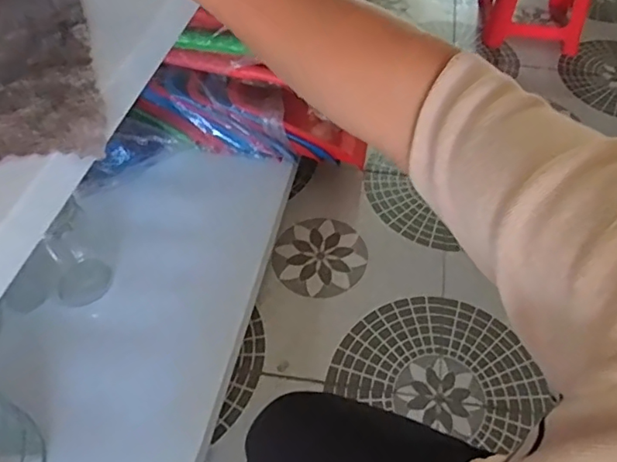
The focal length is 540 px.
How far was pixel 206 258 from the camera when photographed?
105.2cm

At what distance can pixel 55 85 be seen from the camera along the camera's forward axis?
0.397m

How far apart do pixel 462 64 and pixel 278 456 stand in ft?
1.591

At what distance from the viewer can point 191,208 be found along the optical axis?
43.27 inches

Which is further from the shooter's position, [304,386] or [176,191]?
[176,191]

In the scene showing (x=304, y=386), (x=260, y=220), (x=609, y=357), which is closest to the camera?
(x=609, y=357)

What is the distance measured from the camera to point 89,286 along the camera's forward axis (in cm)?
94.9

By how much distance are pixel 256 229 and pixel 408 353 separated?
0.374 metres

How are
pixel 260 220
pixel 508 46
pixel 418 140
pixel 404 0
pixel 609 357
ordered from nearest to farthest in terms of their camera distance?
pixel 609 357 → pixel 418 140 → pixel 260 220 → pixel 508 46 → pixel 404 0

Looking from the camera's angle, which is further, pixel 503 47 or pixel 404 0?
pixel 404 0

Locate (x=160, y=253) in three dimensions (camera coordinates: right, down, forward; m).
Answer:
(-0.271, 0.039, 1.045)

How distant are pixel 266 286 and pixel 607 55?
1231mm

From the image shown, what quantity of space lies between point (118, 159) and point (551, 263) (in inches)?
35.53

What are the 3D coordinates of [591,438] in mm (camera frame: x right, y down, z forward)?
(111, 81, 209)

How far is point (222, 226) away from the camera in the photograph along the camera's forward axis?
3.551 feet

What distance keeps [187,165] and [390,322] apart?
0.520 m

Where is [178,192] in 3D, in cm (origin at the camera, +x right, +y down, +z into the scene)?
(-25.6, -8.0, 110.9)

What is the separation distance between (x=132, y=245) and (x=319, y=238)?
354mm

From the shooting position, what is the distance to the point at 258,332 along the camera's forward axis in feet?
3.268

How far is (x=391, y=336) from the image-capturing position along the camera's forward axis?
986 mm

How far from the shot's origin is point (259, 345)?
98.2cm

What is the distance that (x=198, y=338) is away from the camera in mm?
979

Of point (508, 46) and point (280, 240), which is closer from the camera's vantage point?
point (280, 240)
